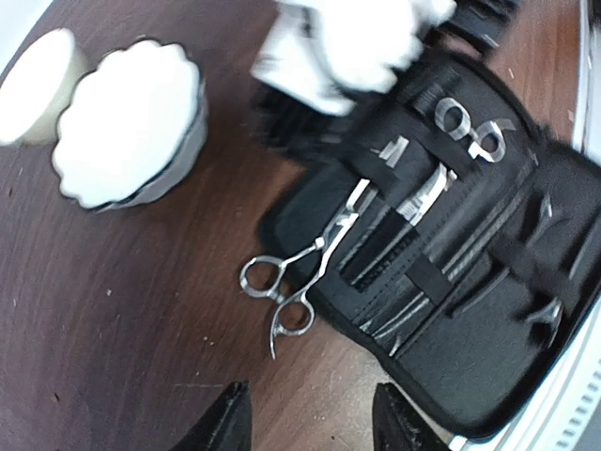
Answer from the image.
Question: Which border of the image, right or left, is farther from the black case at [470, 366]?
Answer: left

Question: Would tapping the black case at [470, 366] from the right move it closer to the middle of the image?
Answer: yes

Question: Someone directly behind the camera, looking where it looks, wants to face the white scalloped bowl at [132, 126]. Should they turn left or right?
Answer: left

